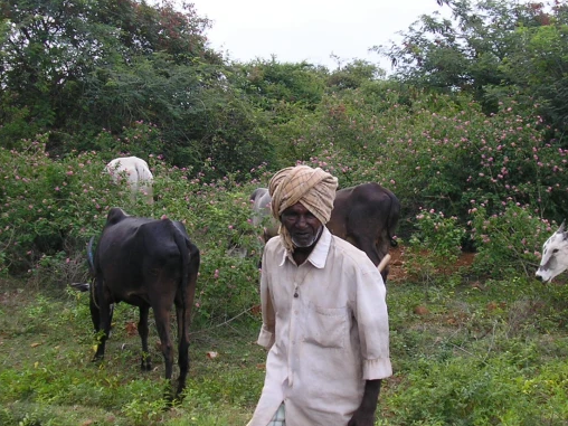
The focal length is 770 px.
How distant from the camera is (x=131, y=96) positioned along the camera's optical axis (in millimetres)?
15054

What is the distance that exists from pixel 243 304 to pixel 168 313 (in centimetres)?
192

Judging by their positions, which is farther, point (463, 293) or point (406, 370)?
point (463, 293)

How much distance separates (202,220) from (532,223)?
435 centimetres

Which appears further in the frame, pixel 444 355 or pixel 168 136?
pixel 168 136

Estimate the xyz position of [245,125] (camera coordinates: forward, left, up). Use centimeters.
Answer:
(1602, 80, 181)

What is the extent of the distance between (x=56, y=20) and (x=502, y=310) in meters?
10.7

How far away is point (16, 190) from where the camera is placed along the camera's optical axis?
10.8m

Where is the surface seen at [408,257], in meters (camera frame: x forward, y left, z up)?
(10.89, -1.76, -0.63)

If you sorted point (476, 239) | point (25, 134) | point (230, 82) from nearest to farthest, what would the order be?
point (476, 239) < point (25, 134) < point (230, 82)

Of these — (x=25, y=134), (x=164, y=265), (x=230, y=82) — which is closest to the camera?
(x=164, y=265)

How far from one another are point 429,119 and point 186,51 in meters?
6.83

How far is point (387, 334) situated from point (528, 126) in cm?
937

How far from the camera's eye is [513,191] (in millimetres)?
11537

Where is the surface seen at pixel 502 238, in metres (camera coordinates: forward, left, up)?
(10.06, -2.85, -0.34)

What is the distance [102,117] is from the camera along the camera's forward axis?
15.5m

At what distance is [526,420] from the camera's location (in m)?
5.88

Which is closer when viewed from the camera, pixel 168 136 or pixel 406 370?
pixel 406 370

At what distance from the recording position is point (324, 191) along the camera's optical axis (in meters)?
3.37

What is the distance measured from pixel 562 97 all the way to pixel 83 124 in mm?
8999

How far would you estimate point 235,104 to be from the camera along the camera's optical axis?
1602 centimetres

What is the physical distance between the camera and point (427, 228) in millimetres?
10821

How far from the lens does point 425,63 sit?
1818 cm
